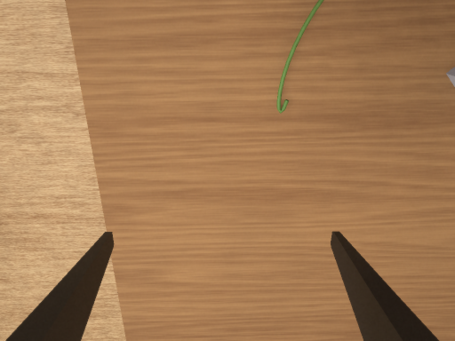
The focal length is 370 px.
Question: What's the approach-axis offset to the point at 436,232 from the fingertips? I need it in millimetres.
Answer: Roughly 230 mm ahead of the tips.

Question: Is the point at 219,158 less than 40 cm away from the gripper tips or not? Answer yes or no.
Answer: Yes.

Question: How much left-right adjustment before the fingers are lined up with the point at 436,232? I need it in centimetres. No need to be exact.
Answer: 25 cm right, approximately.

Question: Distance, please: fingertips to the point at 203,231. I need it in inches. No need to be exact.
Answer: roughly 11 in

